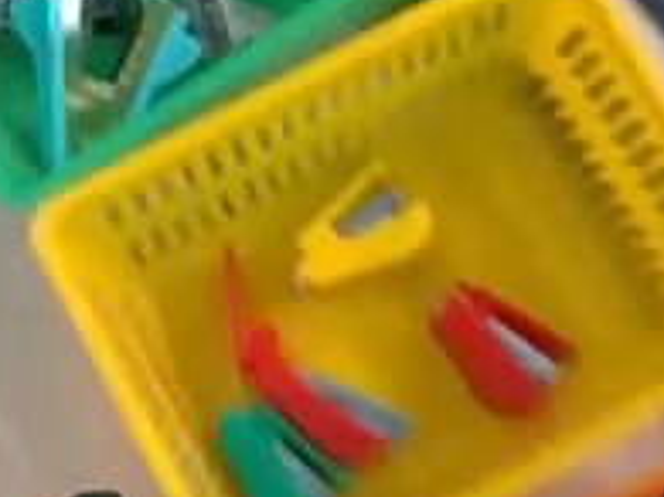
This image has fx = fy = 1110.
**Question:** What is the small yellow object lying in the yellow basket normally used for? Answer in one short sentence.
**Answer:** It looks like a small stapler, which is used to fasten sheets of paper together.

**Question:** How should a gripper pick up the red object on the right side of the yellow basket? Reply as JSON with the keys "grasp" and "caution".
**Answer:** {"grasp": "close gently across the sides of its red body", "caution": "avoid squeezing its two arms together and bumping the basket wall"}

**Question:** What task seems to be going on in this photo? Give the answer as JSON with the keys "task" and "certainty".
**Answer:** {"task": "sorting small items into baskets, or picking them out", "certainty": "low, since a single photo does not show which"}

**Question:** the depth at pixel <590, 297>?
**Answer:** Roughly 0.315 m from the viewpoint.

